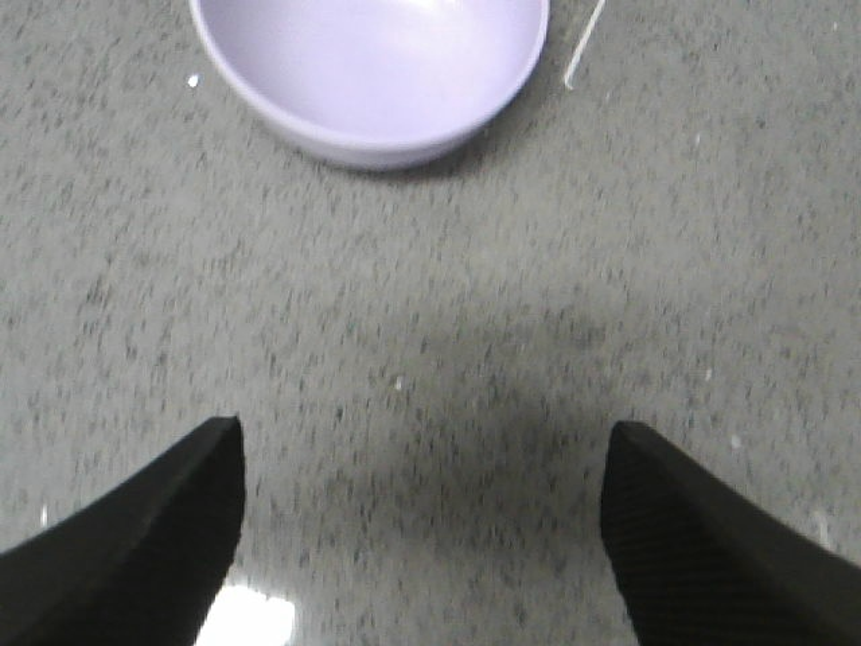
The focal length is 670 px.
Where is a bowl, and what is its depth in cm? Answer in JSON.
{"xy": [369, 84], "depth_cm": 29.9}
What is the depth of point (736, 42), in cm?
34.4
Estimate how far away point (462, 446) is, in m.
0.27
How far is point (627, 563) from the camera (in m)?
0.11
